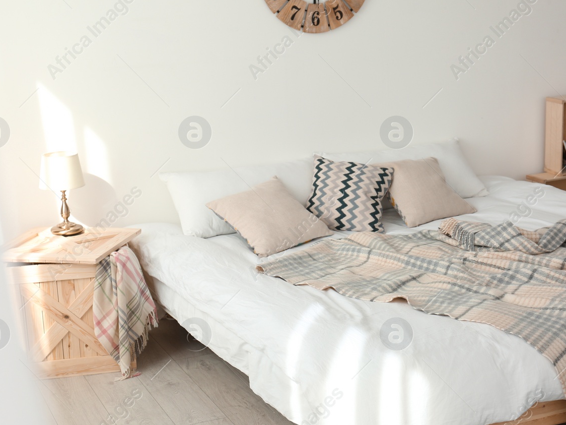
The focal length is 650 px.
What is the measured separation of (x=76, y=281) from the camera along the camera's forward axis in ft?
9.01

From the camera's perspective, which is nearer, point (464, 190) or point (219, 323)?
point (219, 323)

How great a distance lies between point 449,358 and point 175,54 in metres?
2.13

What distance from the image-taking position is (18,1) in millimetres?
2982

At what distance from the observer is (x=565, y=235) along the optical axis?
2.69 metres

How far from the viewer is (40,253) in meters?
2.69

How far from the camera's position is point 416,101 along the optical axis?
12.7ft

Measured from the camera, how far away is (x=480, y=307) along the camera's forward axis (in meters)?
2.11

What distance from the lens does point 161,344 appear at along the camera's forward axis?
3113mm

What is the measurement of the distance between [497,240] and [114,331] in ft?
5.39

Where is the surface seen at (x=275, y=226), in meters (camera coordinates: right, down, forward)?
(-0.03, 0.06, 2.95)

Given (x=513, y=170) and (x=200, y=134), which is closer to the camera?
(x=200, y=134)

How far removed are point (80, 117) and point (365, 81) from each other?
5.13 feet

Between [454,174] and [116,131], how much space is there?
186 cm

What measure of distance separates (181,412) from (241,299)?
50 centimetres

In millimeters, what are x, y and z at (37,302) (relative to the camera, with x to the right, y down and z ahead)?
(-999, 368, 2676)

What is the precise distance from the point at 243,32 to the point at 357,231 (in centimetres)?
119

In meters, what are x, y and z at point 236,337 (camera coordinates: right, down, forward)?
(-0.17, 0.45, 2.36)

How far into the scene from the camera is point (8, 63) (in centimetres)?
301

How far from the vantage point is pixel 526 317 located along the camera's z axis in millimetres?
2044

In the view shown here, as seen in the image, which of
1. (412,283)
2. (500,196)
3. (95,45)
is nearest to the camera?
(412,283)

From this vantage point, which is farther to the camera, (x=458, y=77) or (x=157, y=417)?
(x=458, y=77)

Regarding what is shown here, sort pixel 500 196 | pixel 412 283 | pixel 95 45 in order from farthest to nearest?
pixel 500 196
pixel 95 45
pixel 412 283
